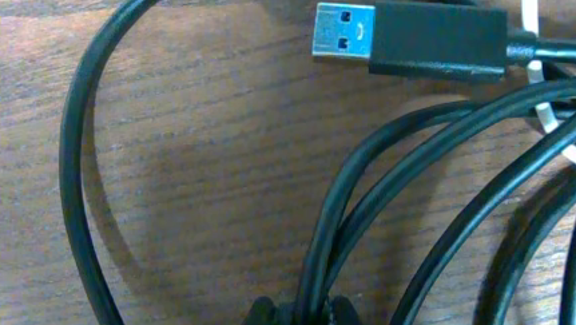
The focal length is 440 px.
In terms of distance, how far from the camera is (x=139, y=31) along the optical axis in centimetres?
11.4

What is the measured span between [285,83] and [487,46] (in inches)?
1.89

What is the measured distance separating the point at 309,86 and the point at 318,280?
49mm

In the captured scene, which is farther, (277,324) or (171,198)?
(171,198)

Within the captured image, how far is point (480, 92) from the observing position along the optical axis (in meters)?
0.11

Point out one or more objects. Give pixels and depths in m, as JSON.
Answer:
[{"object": "blue plug", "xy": [409, 39], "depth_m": 0.098}]

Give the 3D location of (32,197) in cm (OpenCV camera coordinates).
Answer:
(-6.5, 0.9, 11.1)

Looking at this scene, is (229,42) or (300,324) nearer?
(300,324)

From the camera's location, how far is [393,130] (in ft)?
0.33

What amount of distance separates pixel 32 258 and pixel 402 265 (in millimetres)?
93

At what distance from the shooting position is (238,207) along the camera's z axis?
0.11 meters

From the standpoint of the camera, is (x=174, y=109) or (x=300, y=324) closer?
(x=300, y=324)

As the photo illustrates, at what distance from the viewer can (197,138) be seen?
0.11 meters

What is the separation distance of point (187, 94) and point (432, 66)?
0.06 meters

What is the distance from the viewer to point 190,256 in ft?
0.35

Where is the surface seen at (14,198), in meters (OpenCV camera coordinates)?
(-0.069, 0.009, 0.112)

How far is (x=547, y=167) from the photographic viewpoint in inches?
4.17

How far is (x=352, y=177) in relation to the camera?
96 millimetres
